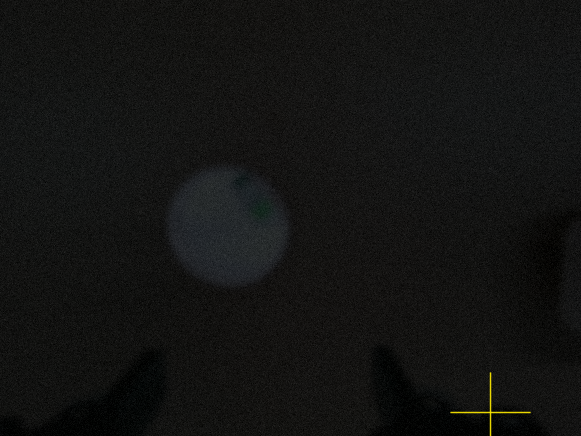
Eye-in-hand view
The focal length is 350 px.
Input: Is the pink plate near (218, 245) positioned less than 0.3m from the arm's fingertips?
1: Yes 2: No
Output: 2
